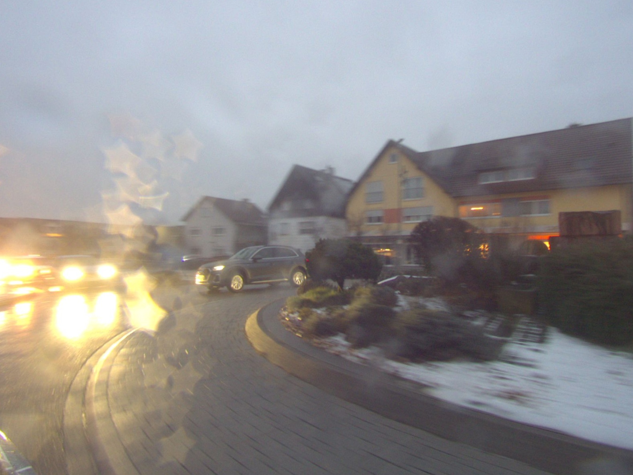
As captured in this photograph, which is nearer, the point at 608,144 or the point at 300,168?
the point at 608,144

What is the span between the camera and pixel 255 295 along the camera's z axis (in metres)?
13.2

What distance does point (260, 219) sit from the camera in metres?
60.4

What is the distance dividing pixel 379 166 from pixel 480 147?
32.4 ft

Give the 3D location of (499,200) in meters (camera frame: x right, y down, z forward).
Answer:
(15.03, -2.99, 33.22)

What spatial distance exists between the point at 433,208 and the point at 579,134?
43.3 feet

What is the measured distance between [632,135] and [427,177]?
50.2 feet

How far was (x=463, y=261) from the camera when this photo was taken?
7.04 meters

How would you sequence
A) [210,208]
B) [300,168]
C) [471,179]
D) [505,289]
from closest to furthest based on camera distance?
[505,289]
[471,179]
[300,168]
[210,208]

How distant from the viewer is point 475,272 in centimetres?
675

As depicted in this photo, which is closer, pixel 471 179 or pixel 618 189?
pixel 618 189

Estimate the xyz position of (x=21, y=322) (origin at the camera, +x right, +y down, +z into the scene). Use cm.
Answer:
(-611, 172, 819)

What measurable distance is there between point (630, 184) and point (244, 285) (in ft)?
91.4

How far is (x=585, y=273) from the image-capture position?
17.8 feet

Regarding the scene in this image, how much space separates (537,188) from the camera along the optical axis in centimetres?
3120

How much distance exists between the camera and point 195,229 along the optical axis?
57656 millimetres

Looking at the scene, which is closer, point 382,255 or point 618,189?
point 382,255

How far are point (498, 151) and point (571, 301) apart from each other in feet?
117

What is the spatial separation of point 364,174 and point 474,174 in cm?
1033

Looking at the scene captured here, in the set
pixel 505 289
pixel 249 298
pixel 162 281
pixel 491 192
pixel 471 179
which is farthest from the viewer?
pixel 471 179

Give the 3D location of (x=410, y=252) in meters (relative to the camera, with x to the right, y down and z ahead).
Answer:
(8.95, 1.38, 38.62)

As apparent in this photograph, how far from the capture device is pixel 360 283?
980 cm

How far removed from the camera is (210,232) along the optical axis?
5586 cm
